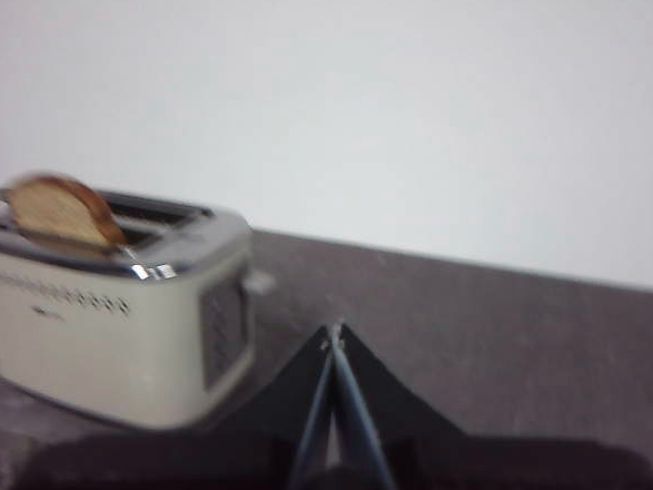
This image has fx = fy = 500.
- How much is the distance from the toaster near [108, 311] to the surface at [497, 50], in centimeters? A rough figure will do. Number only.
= 58
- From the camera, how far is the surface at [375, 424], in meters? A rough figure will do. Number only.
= 0.08
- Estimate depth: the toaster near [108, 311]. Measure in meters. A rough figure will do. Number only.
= 0.40
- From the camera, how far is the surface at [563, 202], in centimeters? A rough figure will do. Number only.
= 73
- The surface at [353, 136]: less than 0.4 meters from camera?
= nope
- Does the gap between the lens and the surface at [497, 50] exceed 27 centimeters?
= yep
